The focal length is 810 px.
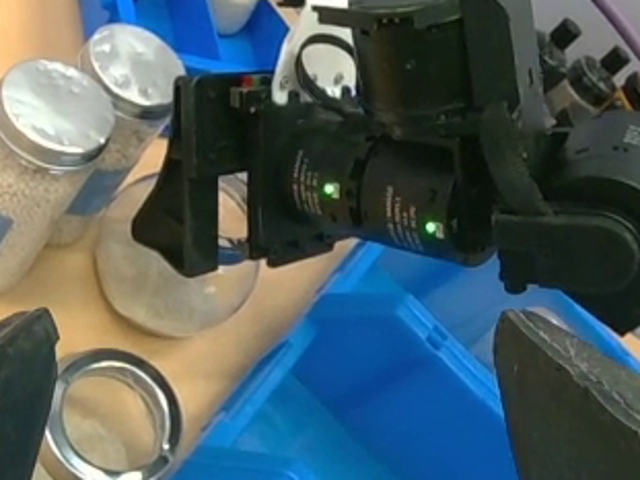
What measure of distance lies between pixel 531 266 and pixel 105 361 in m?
0.20

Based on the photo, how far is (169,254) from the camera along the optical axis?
1.384 feet

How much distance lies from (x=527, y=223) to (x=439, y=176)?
45mm

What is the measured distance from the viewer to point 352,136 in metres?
0.36

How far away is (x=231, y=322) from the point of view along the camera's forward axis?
0.56 meters

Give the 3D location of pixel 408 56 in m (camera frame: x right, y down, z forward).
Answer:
(0.034, -0.070, 0.308)

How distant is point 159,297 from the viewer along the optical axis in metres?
0.48

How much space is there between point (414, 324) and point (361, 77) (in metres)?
0.21

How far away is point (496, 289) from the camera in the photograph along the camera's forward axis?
0.64m

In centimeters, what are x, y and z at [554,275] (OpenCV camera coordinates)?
(9.0, 1.3, 30.9)

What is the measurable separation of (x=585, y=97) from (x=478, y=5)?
63.3cm

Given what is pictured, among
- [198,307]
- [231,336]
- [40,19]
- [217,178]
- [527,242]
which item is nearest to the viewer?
[527,242]

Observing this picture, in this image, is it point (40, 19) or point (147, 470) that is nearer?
point (147, 470)

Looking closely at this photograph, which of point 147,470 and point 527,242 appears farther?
point 147,470

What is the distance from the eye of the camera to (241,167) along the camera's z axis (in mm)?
394

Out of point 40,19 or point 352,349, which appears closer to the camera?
point 352,349

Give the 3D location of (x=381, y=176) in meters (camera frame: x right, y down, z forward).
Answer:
(0.027, -0.028, 0.350)

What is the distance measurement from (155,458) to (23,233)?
0.463 ft

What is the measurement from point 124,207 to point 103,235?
0.076ft

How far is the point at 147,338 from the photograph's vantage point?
51.8cm

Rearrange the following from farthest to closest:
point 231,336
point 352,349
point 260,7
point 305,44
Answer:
point 260,7
point 231,336
point 352,349
point 305,44

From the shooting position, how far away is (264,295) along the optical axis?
59.4 centimetres

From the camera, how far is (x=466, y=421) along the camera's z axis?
0.52m
